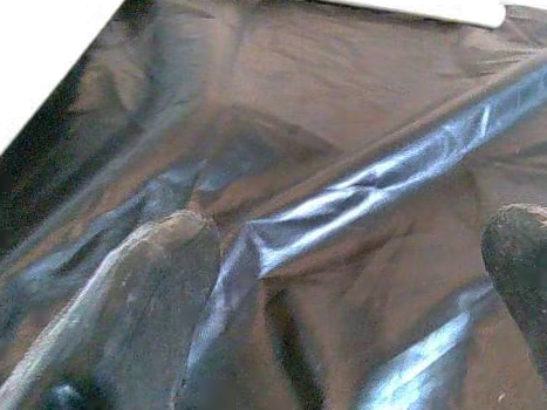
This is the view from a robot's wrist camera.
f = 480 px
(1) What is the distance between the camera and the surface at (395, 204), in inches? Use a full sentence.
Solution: Looking through the camera, the surface at (395, 204) is about 10.7 in away.
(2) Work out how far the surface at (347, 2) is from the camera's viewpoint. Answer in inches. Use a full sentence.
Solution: In this image, the depth of the surface at (347, 2) is roughly 20.0 in.
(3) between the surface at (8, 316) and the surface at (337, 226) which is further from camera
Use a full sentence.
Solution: Between the surface at (8, 316) and the surface at (337, 226), the object deeper in the scene is the surface at (337, 226).
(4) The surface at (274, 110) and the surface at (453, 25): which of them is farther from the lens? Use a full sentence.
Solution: In terms of distance to the camera, between the surface at (274, 110) and the surface at (453, 25) the larger belongs to the surface at (453, 25).
